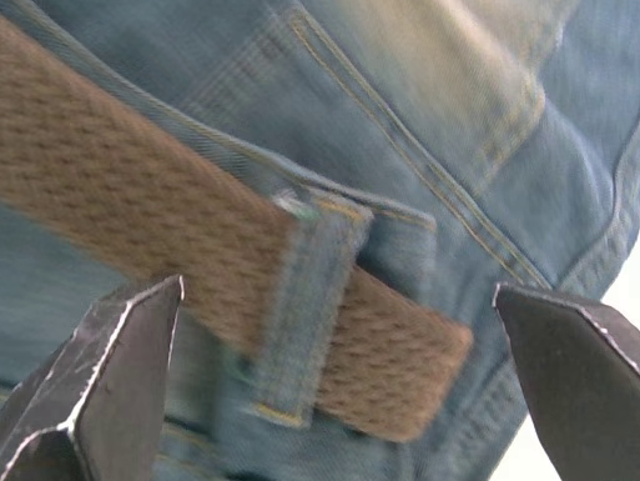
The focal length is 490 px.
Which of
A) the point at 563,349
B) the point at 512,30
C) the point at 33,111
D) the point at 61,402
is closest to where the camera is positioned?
the point at 61,402

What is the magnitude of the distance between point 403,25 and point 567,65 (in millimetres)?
77

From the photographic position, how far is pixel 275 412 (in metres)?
0.128

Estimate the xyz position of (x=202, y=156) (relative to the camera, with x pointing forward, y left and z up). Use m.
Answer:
(0.127, 0.031, 0.022)

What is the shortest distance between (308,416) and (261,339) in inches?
1.03

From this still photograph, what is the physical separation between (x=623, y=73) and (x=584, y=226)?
0.070 meters

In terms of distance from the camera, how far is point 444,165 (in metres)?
0.163

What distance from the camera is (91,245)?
4.46 inches

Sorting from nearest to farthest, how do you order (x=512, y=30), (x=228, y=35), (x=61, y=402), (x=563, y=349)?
(x=61, y=402) → (x=563, y=349) → (x=228, y=35) → (x=512, y=30)

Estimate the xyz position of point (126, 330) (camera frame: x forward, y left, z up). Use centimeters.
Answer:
(7.2, 2.9, -1.3)

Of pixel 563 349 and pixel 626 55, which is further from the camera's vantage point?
pixel 626 55

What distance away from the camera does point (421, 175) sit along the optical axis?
159mm

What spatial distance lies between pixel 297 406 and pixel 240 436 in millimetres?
18

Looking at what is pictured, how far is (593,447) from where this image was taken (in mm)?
75

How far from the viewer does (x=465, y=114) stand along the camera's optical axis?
0.555 ft

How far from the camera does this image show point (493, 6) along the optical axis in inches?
7.06

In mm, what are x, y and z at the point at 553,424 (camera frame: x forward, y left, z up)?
(86, -41, -32)

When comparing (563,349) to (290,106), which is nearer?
(563,349)

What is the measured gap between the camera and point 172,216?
113mm

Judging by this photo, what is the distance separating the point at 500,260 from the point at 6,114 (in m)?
0.154

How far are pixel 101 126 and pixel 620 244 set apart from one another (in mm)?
200

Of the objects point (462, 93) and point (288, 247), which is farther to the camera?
point (462, 93)

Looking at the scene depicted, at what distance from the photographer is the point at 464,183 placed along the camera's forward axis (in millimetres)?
166
